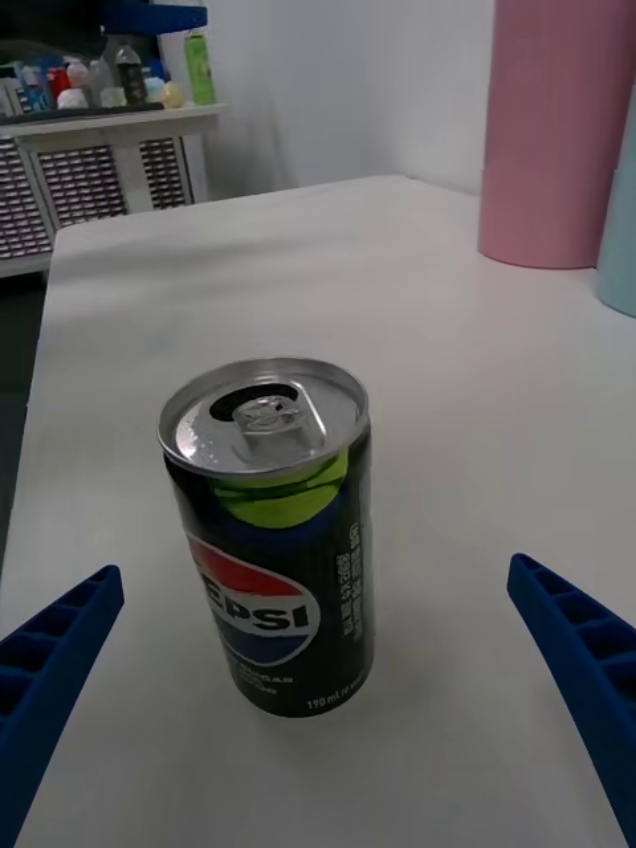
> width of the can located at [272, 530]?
0.049 m
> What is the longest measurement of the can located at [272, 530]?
0.111 m
